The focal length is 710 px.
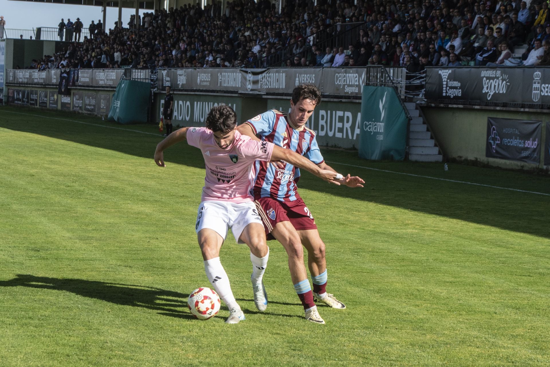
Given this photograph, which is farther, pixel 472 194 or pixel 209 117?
pixel 472 194

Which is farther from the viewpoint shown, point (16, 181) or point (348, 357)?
point (16, 181)

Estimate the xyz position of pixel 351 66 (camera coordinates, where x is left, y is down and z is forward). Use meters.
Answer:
(-2.75, -4.24, 25.58)

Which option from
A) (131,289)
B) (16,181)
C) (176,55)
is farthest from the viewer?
(176,55)

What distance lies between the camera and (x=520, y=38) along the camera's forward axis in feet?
71.8

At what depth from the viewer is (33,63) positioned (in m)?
63.2

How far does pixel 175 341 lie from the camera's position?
5.55 m

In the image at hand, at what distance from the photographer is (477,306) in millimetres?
6953

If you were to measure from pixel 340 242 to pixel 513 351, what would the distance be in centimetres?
474

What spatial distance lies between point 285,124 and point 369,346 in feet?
7.38

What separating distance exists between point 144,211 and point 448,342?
741cm

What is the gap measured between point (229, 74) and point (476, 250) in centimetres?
2334

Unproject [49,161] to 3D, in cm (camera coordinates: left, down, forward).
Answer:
(613, -61, 1928)

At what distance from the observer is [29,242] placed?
9250 millimetres

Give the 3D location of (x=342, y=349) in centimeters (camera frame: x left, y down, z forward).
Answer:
(-52, 129, 549)

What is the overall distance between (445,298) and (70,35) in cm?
6692

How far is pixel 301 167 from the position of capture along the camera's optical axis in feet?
19.6

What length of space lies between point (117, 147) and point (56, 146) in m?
2.07

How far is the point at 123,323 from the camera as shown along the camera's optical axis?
19.5ft

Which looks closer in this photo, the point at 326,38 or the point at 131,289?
the point at 131,289

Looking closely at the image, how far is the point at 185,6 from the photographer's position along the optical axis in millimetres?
51094

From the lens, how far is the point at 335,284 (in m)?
7.72

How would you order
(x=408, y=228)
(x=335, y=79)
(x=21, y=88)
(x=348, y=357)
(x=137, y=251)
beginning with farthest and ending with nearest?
(x=21, y=88)
(x=335, y=79)
(x=408, y=228)
(x=137, y=251)
(x=348, y=357)
